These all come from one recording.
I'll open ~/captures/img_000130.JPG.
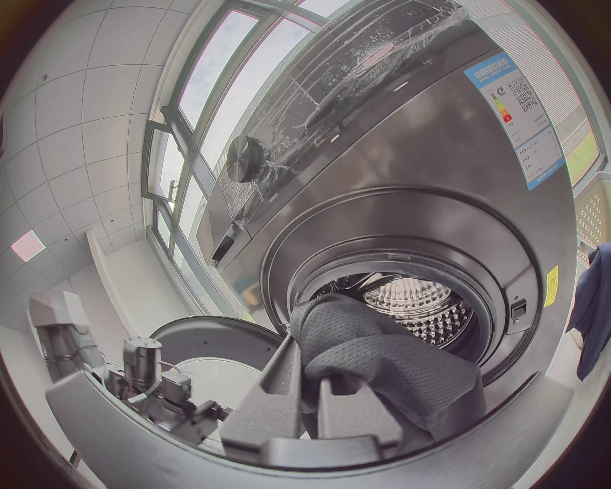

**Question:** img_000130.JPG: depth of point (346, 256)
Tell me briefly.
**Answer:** Estimated at 18.9cm.

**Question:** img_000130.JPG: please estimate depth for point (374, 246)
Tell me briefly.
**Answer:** That's 17.0cm.

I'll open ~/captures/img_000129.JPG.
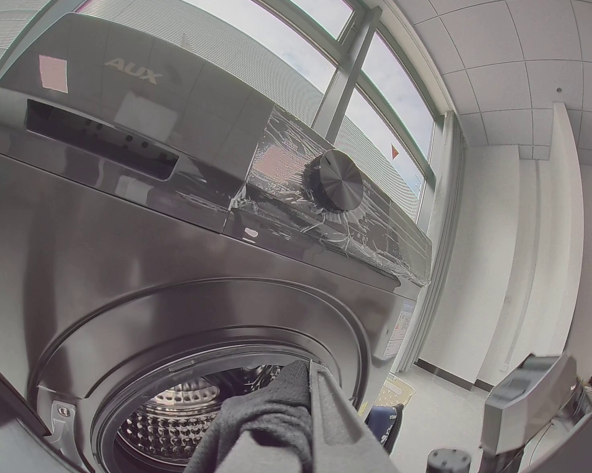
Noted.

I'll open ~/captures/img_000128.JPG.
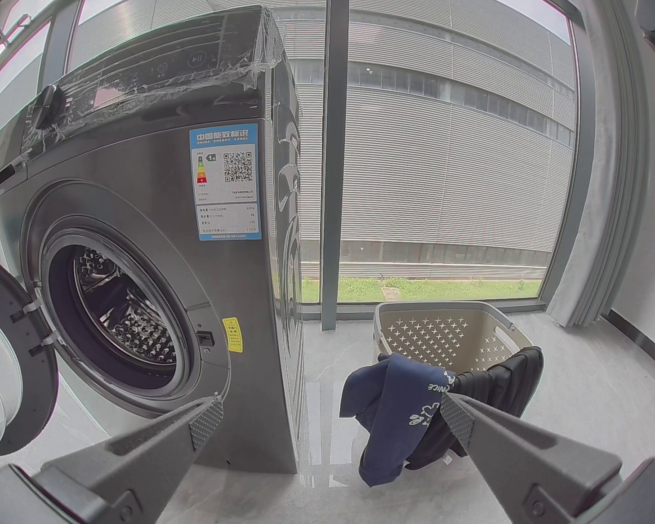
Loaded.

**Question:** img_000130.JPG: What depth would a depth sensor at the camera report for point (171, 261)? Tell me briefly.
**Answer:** 307.6cm from the camera.

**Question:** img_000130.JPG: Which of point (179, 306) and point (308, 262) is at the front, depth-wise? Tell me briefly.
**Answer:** Should be point (308, 262).

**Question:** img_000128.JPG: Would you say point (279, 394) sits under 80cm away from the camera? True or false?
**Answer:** True

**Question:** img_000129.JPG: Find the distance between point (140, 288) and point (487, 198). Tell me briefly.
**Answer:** Best guess: 292.6cm.

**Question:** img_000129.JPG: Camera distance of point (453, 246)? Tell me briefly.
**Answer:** It's 200.2cm away.

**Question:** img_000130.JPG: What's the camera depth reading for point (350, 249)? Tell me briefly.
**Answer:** Approximately 18.6cm.

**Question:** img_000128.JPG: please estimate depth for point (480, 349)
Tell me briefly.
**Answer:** Around 60.5cm.

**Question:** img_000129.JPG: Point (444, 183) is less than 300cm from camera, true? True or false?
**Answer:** True

